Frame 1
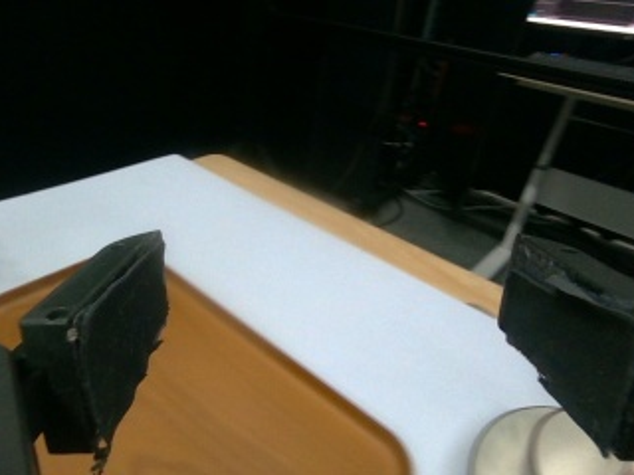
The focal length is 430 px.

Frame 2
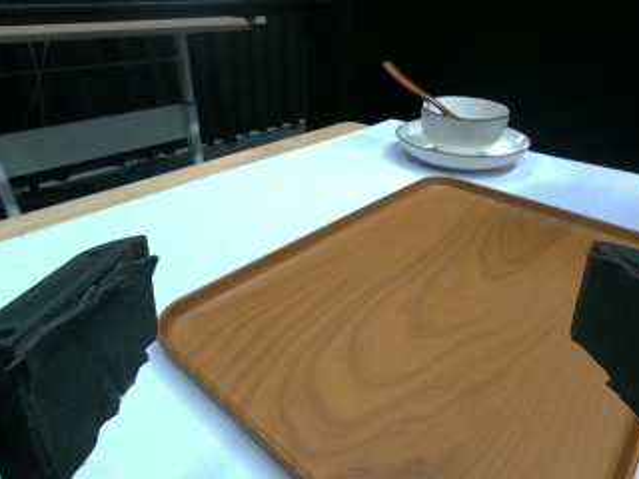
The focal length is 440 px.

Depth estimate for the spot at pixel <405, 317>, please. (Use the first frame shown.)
18.3 inches

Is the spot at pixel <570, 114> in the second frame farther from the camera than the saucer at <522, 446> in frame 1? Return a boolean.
True

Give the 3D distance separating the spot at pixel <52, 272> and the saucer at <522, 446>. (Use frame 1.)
18.3 inches

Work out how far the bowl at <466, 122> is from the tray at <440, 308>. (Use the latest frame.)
12.1 inches

